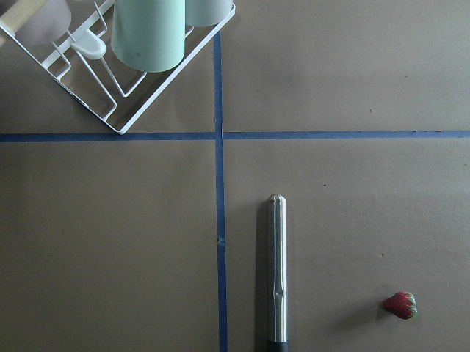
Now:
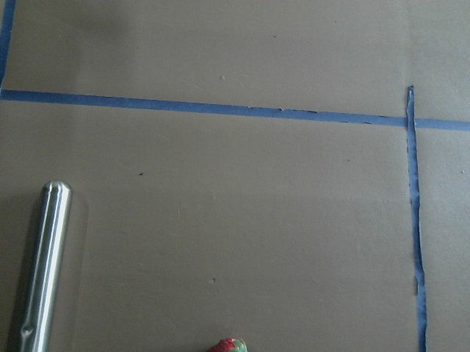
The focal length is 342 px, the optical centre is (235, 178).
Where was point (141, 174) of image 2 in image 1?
[325, 185]
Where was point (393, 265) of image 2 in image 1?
out of view
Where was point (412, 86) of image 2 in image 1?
out of view
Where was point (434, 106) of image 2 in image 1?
out of view
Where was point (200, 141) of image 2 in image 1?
[361, 161]
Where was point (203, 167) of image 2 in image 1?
[365, 178]
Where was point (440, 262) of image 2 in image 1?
out of view
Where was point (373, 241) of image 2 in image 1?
out of view
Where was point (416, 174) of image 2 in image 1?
out of view
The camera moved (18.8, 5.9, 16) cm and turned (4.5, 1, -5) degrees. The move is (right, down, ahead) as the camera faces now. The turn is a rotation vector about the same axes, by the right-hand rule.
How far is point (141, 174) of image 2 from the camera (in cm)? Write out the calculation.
Match in image 1: (325, 185)
Lens distortion: small
Without the rotation = (325, 185) rotated by (-4.5, -1, 5) degrees = (317, 219)
Disparity in x = 317 - 141 = 176 px
Pixels from centre = 317 - 235 = 82 px
Depth = (focal length * move right - pixels from centre * move ahead) / disparity = (342 * 18.8 - 82 * 16) / 176 = (6429.6 - 1312) / 176 = 5117.6 / 176 = 29.1 cm
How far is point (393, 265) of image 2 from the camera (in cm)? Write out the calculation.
Match in image 1: out of view, so can't triangulate
Estimated depth ~ 29.0 cm
